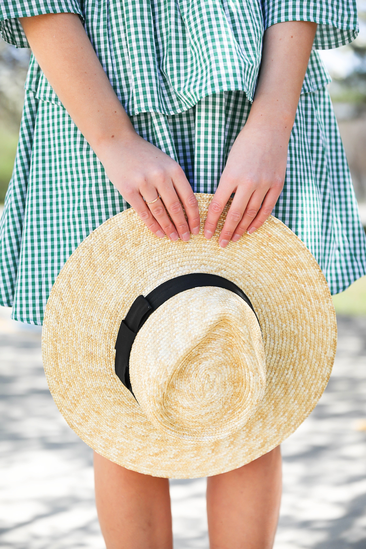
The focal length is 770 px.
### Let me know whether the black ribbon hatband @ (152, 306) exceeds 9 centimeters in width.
Yes.

